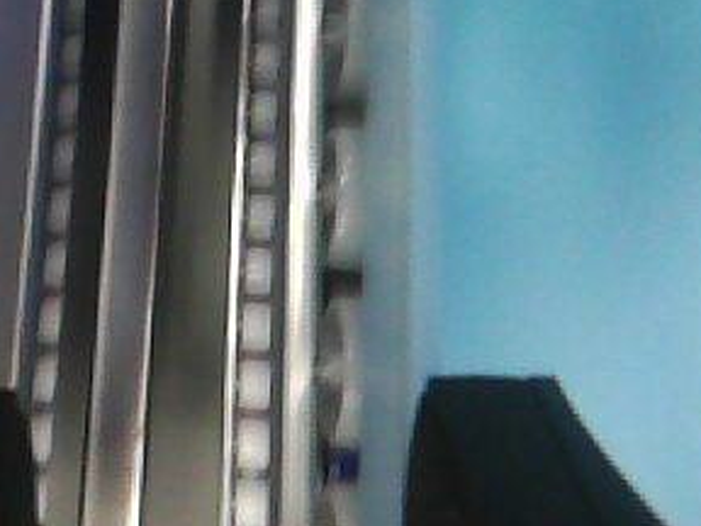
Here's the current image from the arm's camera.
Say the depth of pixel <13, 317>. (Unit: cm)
About 21.2 centimetres

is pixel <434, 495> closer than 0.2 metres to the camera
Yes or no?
Yes

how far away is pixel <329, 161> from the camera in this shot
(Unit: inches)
About 10.1 inches

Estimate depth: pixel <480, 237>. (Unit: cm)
About 25.2 centimetres

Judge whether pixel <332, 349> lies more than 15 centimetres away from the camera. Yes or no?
Yes

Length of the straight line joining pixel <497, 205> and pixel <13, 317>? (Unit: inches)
About 4.0 inches

